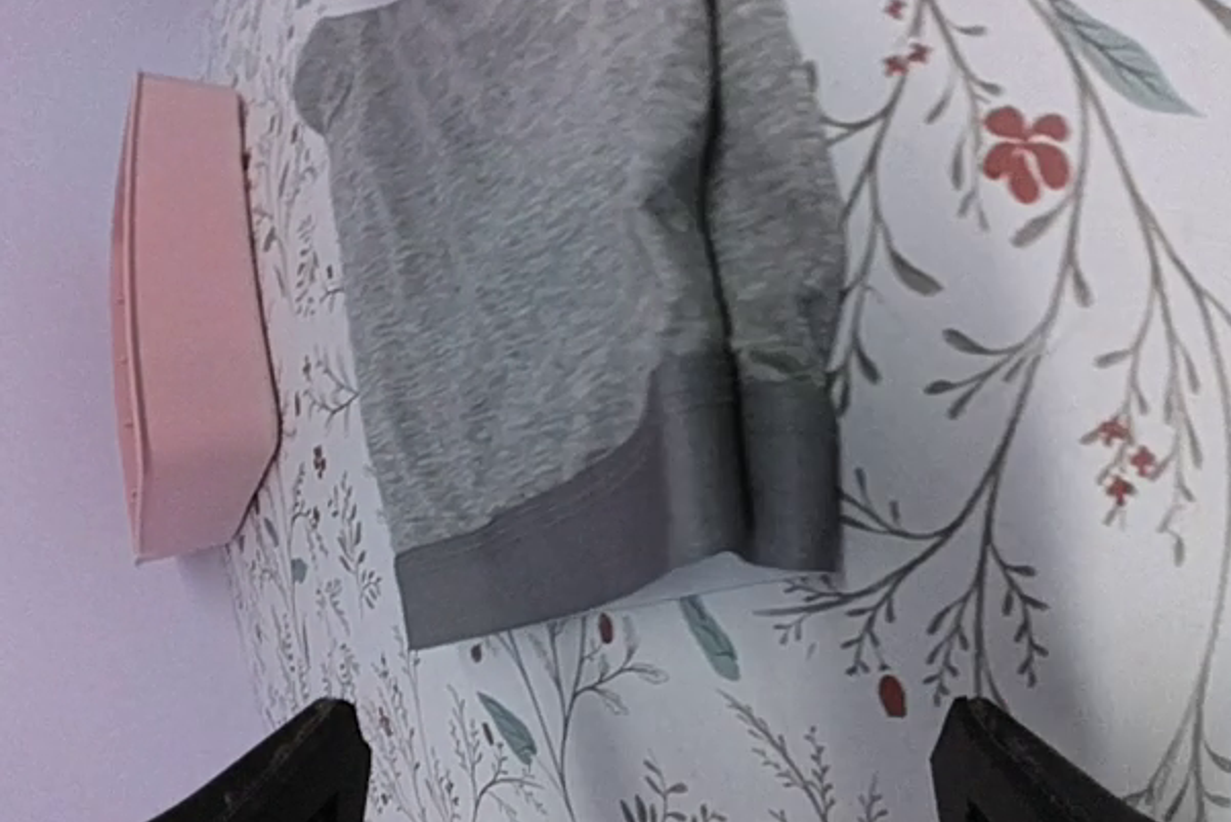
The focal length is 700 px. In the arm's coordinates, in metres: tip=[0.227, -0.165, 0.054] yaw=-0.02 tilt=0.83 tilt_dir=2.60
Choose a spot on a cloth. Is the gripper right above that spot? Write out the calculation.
Cloth: pixel (584, 189)
Spot straight below the gripper: (817, 648)
Gap right in the image ≈ -0.056 m
Gap up in the image ≈ 0.094 m
Image right, in the arm's axes = (cos(yaw), sin(yaw)) = (cos(-0.02), sin(-0.02)) = (1.000, -0.020)
Image up, in the arm's axes = (-sin(yaw), cos(yaw)) = (0.020, 1.000)
Move = gap right * image right + gap up * image up = -0.056 * (1.000, -0.020) + 0.094 * (0.020, 1.000) = (-0.054, 0.095) m
Goal = tip + move = (0.227, -0.165) + (-0.054, 0.095) = (0.173, -0.070) m
Length of the move = sqrt((-0.054)^2 + 0.095^2) = 0.109 m
Lined up (within 0.02 m)? 0.109 >= 0.02, so no
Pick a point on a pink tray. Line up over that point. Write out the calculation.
Pink tray: pixel (193, 382)
Spot straight below the gripper: (817, 648)
Gap right in the image ≈ -0.327 m
Gap up in the image ≈ 0.043 m
Image right, in the arm's axes = (cos(yaw), sin(yaw)) = (cos(-0.02), sin(-0.02)) = (1.000, -0.020)
Image up, in the arm's axes = (-sin(yaw), cos(yaw)) = (0.020, 1.000)
Move = gap right * image right + gap up * image up = -0.327 * (1.000, -0.020) + 0.043 * (0.020, 1.000) = (-0.326, 0.050) m
Goal = tip + move = (0.227, -0.165) + (-0.326, 0.050) = (-0.099, -0.115) m
Length of the move = sqrt((-0.326)^2 + 0.050^2) = 0.330 m
Lined up before moving (within 0.02 m)? 0.330 >= 0.02, so no
